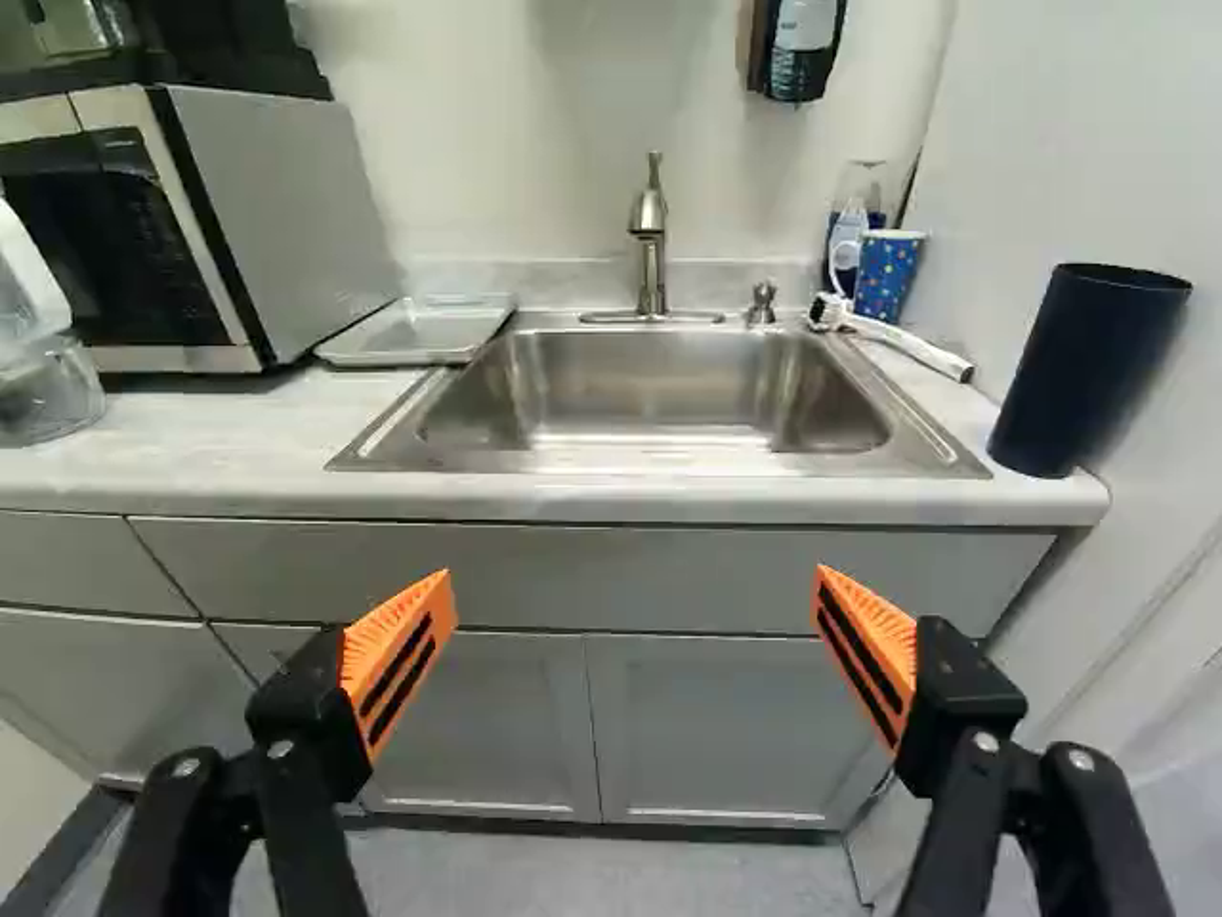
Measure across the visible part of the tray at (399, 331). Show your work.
Physical size ≈ 24.4 cm
Opposite edges: (337, 335), (501, 327)
Size in the image = √((501 − 337)² + (335 − 327)²) = 164 px
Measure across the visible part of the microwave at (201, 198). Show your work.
Physical size ≈ 30.7 cm
Opposite edges: (201, 88), (201, 371)
Size in the image = 371 − 88 = 283 px
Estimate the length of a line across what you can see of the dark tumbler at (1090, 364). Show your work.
Physical size ≈ 18.1 cm
Opposite edges: (1047, 478), (1128, 268)
Size in the image = √((1128 − 1047)² + (478 − 268)²) = 225 px
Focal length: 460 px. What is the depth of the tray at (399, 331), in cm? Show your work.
Depth = focal length × physical size ÷ size in the image = 460 × 24.4 ÷ 164 = 68.4 cm
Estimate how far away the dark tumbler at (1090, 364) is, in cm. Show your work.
Depth = focal length × physical size ÷ size in the image = 460 × 18.1 ÷ 225 = 37.0 cm
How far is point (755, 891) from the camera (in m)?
0.818
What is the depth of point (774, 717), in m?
0.645
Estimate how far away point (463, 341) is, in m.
0.726
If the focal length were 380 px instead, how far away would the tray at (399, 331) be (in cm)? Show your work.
Depth = focal length × physical size ÷ size in the image = 380 × 24.4 ÷ 164 = 56.5 cm
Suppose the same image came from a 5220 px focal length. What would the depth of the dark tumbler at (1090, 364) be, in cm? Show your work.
Depth = focal length × physical size ÷ size in the image = 5220 × 18.1 ÷ 225 = 419.9 cm
